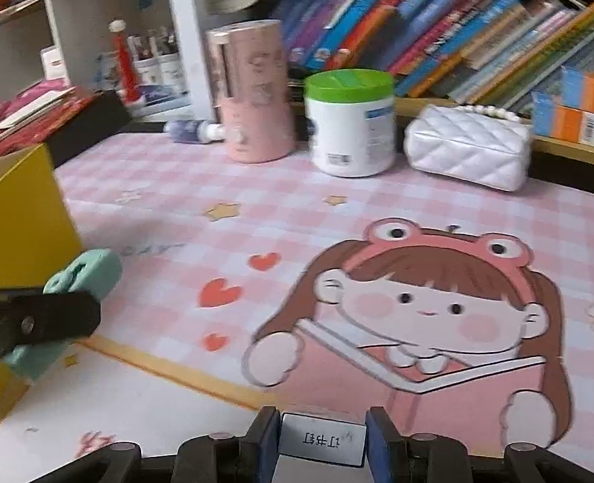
Input: Given the small white box near (323, 440) and point (36, 137), return the one farther from the camera.
Output: Point (36, 137).
Input: Given point (152, 234) and point (295, 408), return the one farther from the camera.
Output: Point (152, 234).
Input: Given point (383, 262) and point (422, 428), return the one farther from the camera.
Output: Point (383, 262).
Input: Given point (449, 64) and point (142, 102), return the one farther from the camera.
Output: Point (142, 102).
Input: Could you tell me how far apart the small white box near (323, 440) and point (422, 428) really are?
Output: Approximately 134 mm.
